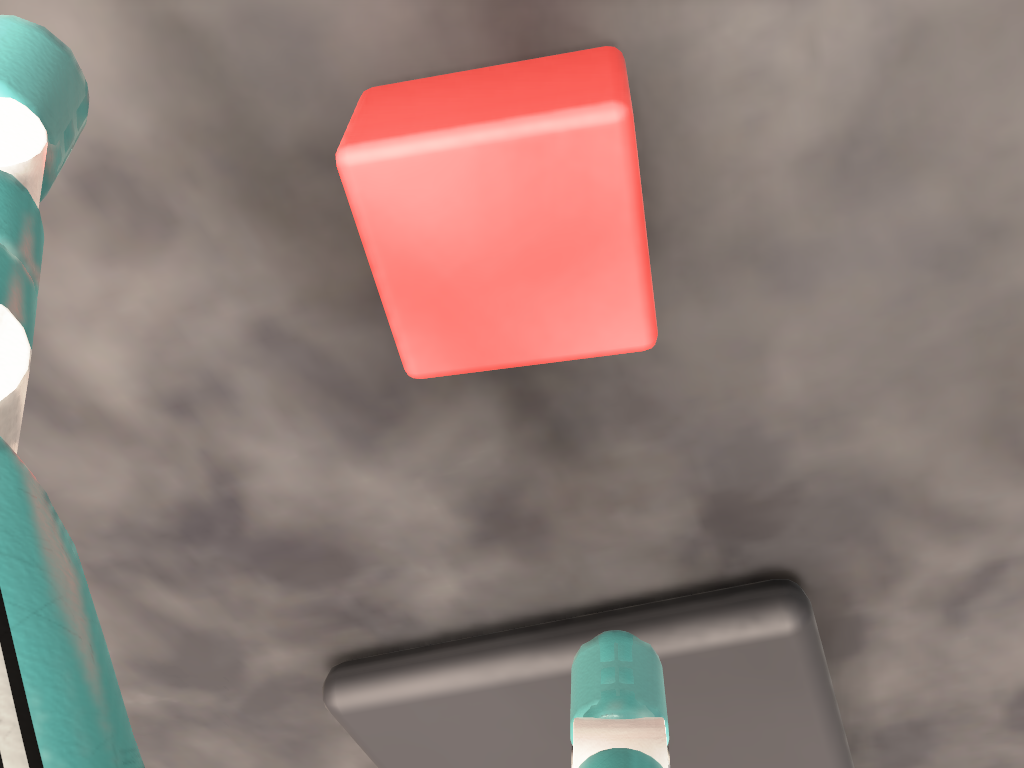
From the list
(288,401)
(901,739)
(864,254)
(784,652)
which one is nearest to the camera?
(864,254)

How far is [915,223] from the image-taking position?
0.188 meters

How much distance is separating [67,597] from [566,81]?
120mm

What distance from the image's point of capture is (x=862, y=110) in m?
0.173

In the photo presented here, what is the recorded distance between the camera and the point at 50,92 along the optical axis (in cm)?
10.5

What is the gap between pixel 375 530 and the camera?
253 mm

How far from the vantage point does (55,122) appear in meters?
0.105

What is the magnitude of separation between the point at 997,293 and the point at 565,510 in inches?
4.52

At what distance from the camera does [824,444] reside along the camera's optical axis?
0.743 ft

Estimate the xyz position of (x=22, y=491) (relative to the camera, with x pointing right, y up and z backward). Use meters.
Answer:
(-0.036, -0.008, -0.067)

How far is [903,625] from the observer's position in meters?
0.270

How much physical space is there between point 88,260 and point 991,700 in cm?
29.1

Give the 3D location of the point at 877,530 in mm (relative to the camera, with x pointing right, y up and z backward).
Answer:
(97, -39, -245)

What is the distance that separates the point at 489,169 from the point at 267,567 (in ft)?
0.521

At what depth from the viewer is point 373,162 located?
0.152 metres

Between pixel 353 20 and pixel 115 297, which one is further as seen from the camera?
pixel 115 297

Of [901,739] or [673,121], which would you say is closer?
[673,121]

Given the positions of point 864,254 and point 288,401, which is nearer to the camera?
point 864,254

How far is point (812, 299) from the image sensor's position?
0.200 meters

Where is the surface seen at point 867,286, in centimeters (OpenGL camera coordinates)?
(7.6, 2.1, -19.8)

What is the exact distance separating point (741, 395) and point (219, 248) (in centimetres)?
12.3

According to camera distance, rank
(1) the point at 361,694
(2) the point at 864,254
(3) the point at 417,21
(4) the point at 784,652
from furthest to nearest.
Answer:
(1) the point at 361,694 > (4) the point at 784,652 > (2) the point at 864,254 > (3) the point at 417,21

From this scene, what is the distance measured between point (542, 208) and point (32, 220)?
0.275ft
